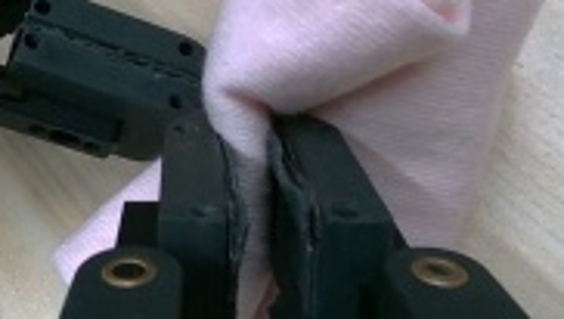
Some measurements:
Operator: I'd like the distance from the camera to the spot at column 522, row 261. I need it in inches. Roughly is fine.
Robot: 5 in, roughly.
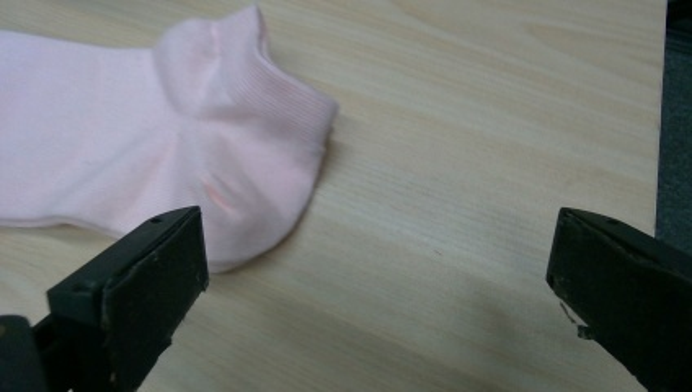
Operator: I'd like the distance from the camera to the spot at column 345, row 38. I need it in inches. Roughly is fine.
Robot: 6 in, roughly.
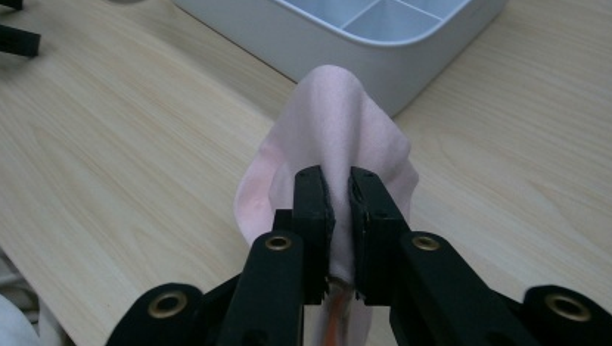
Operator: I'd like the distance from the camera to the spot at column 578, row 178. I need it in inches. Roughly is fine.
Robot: 9 in, roughly.
